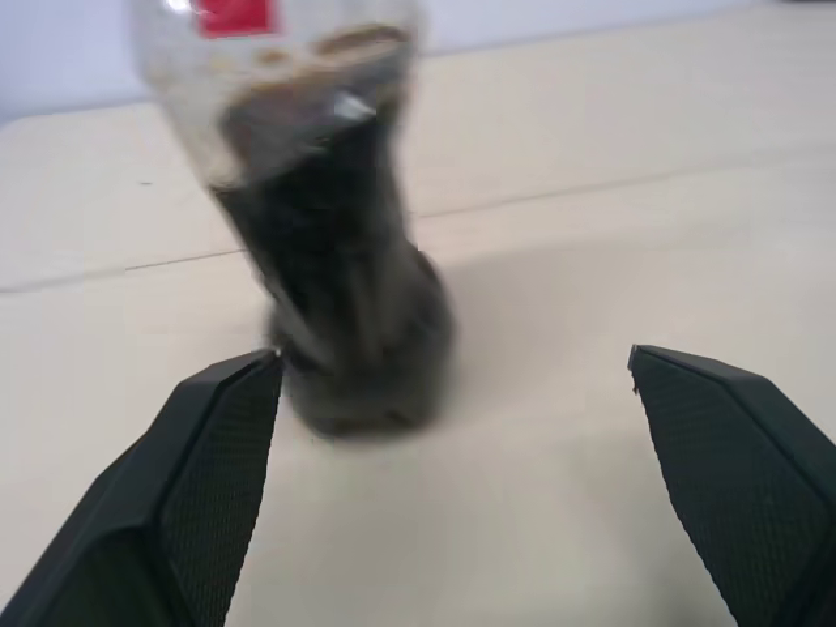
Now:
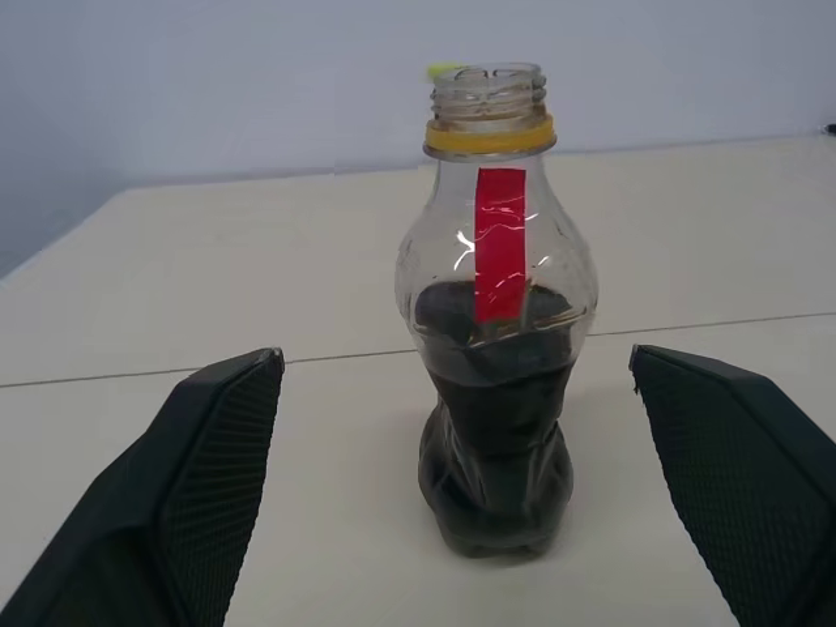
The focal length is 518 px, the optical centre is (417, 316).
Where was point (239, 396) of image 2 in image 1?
on the gripper
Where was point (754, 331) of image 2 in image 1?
[682, 191]
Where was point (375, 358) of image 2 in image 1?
hidden
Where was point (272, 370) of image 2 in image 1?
on the gripper
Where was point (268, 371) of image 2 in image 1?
on the gripper
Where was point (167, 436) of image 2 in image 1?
on the gripper
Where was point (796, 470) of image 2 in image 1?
on the gripper
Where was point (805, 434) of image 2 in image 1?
on the gripper
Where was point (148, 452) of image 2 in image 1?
on the gripper
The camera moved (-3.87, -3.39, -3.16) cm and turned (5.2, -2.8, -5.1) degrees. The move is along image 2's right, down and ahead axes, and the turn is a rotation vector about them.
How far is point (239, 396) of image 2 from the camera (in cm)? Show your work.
Match in image 1: it moves with the camera, so can't triangulate
Depth by eye ~ 7.9 cm
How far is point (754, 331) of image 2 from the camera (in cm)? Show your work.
Match in image 1: (682, 191)
Lens distortion: small
Corrected for the turn = (682, 191) rotated by (-5.2, 2.8, 5.1) degrees = (718, 262)
Disparity in y = 262 - 331 = -69 px
Pixels from centre = 262 - 316 = -54 px
Depth = (focal length * move down - pixels from centre * move ahead) / disparity = (518 * (-3.39) - (-54) * (-3.16)) / (-69) = (-1756.02 - 170.64) / (-69) = -1926.66 / (-69) = 27.9 cm
